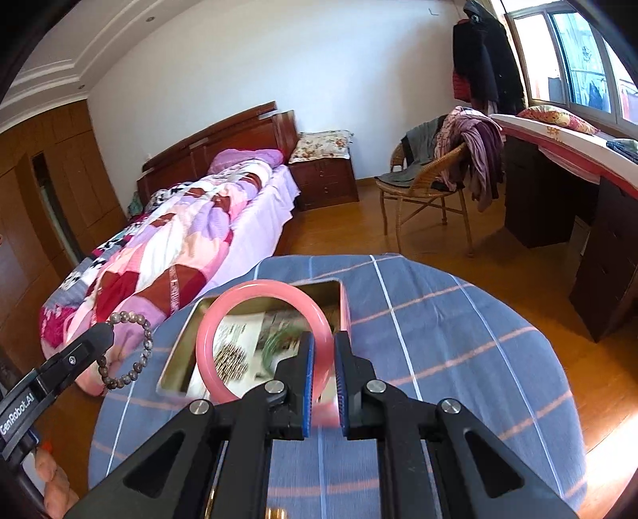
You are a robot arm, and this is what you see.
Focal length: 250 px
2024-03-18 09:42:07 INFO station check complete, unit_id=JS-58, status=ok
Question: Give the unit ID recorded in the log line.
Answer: The unit ID is JS-58.

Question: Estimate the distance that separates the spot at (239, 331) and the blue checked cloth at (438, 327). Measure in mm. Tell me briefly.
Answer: Just about 239 mm.

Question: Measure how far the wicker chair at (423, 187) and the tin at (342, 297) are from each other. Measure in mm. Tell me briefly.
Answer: Around 917 mm, point to point.

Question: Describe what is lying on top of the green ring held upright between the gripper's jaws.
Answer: The ring held between the jaws is pink, not green, and nothing is lying on top of it.

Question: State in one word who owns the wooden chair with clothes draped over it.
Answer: Unknown

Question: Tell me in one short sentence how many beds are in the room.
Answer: There is one bed in the room.

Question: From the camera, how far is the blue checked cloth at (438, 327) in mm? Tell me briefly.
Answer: 230 mm or so.

